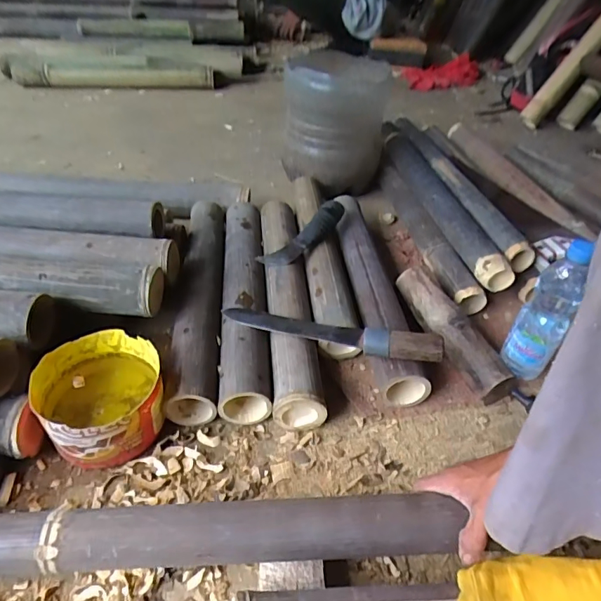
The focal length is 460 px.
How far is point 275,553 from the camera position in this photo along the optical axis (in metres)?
0.446

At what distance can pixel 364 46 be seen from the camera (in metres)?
1.456

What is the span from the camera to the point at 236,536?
443 mm

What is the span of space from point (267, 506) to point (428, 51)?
1.499m

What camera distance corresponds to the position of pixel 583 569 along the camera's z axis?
39.2 centimetres

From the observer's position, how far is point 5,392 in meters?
0.555

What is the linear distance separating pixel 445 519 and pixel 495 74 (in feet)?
5.026

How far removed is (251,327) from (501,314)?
44.1 cm

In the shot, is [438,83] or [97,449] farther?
[438,83]

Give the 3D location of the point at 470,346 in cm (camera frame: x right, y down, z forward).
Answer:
(24.7, 6.7, 66.5)

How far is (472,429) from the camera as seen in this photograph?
0.641m

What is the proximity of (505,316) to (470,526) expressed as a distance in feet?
1.491

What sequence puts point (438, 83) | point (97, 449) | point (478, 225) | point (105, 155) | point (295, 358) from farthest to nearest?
point (438, 83)
point (105, 155)
point (478, 225)
point (295, 358)
point (97, 449)

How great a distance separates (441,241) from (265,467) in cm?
51.3

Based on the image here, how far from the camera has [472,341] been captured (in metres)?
0.667

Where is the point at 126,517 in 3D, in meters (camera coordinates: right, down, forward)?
(-0.175, 0.219, 0.459)

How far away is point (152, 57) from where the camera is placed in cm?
192.4

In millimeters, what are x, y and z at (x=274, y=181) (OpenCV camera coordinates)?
(-65, -292, 1119)

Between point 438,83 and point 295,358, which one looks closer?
point 295,358

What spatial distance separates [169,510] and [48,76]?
1.815 m

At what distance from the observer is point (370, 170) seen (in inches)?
40.87

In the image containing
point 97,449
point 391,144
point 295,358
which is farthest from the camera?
point 391,144

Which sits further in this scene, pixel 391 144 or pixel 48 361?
pixel 391 144
